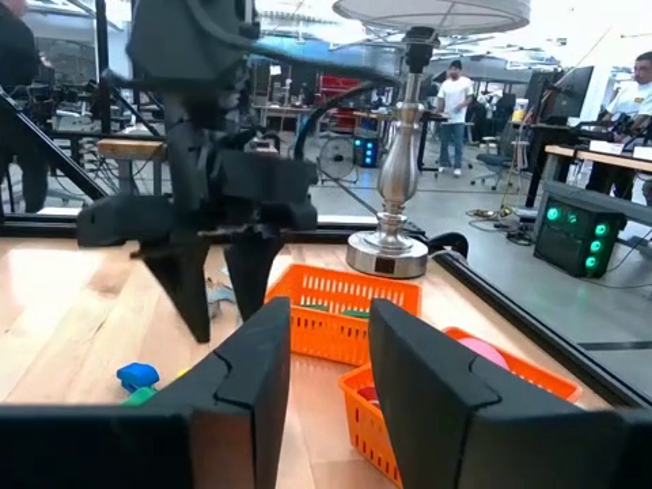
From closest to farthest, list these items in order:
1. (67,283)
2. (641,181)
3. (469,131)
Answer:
1. (67,283)
2. (641,181)
3. (469,131)

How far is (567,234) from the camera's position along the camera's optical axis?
10.697 ft

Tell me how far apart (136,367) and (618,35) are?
4656 mm

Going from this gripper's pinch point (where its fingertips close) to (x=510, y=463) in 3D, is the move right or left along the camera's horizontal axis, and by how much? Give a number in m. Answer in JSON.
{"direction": "right", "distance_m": 0.018}

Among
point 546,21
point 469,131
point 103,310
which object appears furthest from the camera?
point 469,131

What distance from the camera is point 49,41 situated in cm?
311.2

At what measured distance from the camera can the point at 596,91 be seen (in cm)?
381.2

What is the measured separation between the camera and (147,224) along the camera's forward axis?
0.255 meters

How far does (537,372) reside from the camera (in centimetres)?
36.6

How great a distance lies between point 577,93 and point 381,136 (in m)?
1.752

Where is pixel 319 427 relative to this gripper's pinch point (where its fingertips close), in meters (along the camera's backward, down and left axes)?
(-0.236, 0.125, 0.008)

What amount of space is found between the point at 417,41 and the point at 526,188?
13.778ft

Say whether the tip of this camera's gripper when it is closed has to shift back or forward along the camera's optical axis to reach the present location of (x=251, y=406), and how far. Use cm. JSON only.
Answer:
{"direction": "back", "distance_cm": 5.2}

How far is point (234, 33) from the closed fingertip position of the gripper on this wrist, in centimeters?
20.0

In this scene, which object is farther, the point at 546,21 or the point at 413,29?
the point at 546,21

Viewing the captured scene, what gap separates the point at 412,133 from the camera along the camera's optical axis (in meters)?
0.649

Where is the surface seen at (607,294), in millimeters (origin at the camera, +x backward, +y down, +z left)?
(-2931, 316, -1788)

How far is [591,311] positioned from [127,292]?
108.68 inches

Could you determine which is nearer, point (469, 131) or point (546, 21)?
point (546, 21)

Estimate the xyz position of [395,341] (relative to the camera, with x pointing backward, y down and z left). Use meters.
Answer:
(-0.086, 0.019, -0.013)

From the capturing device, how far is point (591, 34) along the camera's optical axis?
3.923 metres

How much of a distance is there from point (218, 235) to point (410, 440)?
22.4cm

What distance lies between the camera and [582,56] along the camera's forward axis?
381.9cm

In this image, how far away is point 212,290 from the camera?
0.546 m

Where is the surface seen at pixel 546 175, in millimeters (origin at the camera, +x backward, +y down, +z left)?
(-3645, -549, -1754)
